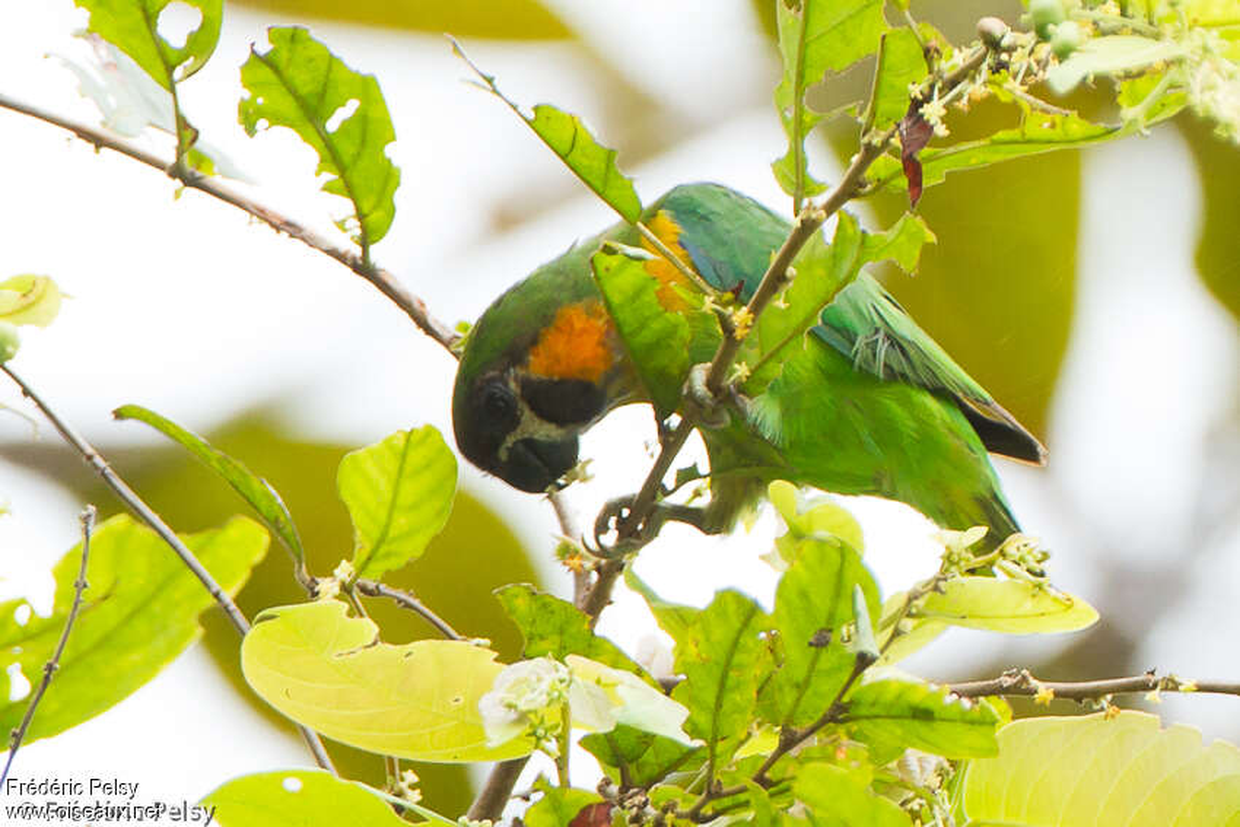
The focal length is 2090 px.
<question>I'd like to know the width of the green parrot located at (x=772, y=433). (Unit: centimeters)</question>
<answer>6.5 centimeters.</answer>
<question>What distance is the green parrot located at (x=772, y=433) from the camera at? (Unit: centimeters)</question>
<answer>40.5 centimeters.</answer>
